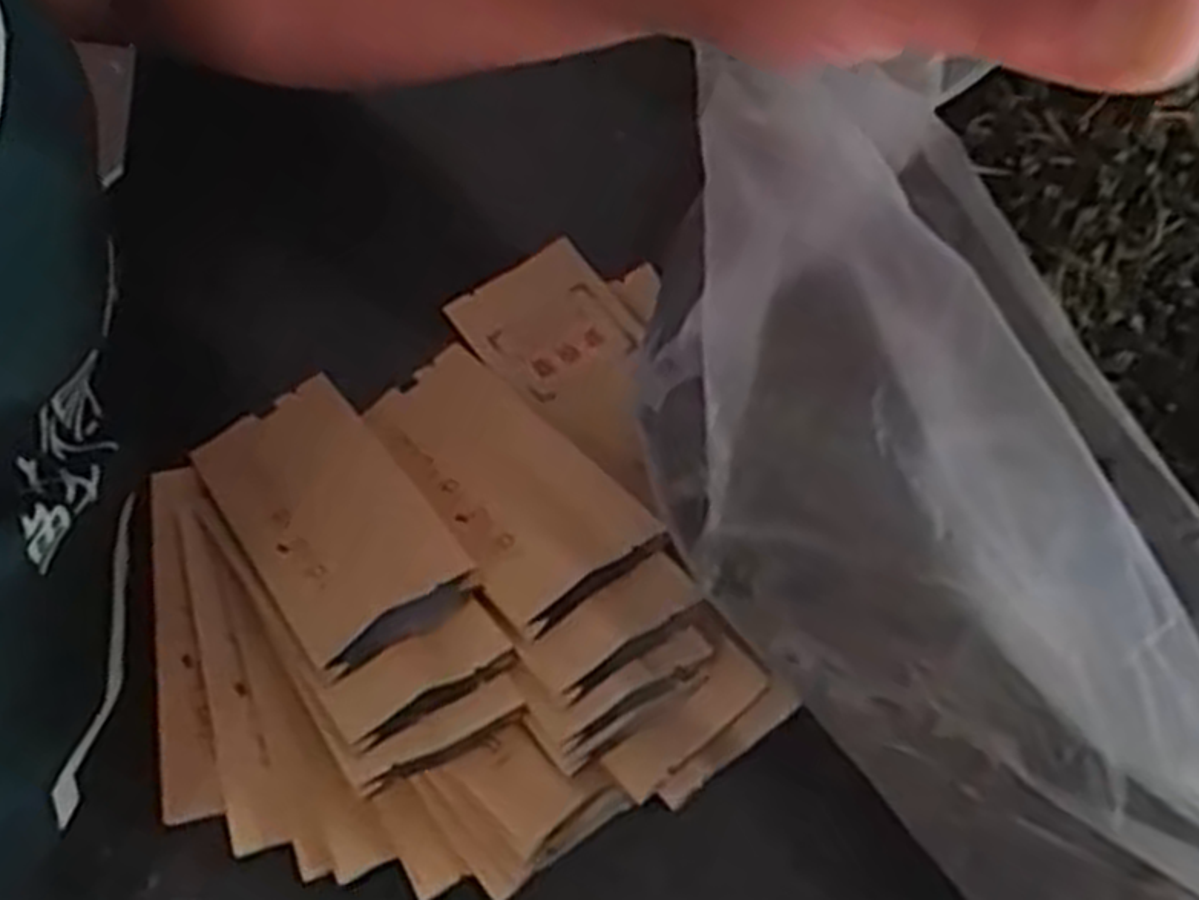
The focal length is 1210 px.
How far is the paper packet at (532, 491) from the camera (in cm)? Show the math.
Endpoints: (416, 372), (583, 583)
Real size ≈ 8.3 cm
Apparent size = √((583 - 416)² + (583 - 372)²) = 269 px
Depth = focal length · real size / apparent size = 1210 · 8.3 / 269 = 37.3 cm
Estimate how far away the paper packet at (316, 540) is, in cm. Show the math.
Endpoints: (245, 419), (375, 622)
Real size ≈ 7.3 cm
Apparent size = √((375 - 245)² + (622 - 419)²) = 241 px
Depth = focal length · real size / apparent size = 1210 · 7.3 / 241 = 36.7 cm
